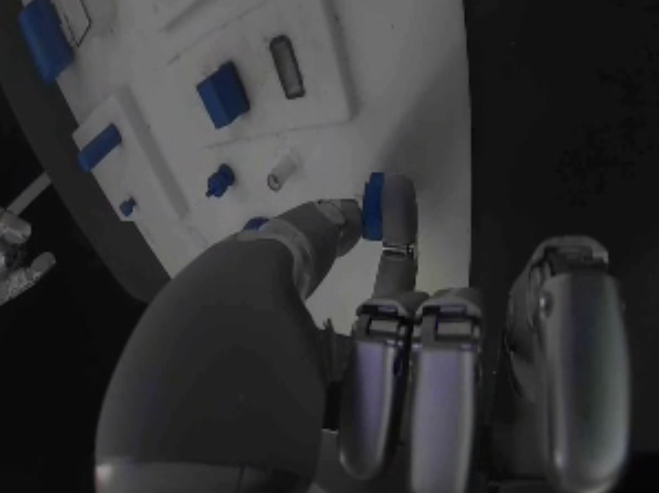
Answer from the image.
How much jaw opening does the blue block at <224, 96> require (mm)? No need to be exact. 20 mm or so.
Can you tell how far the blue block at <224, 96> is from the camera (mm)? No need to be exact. Maybe 135 mm.
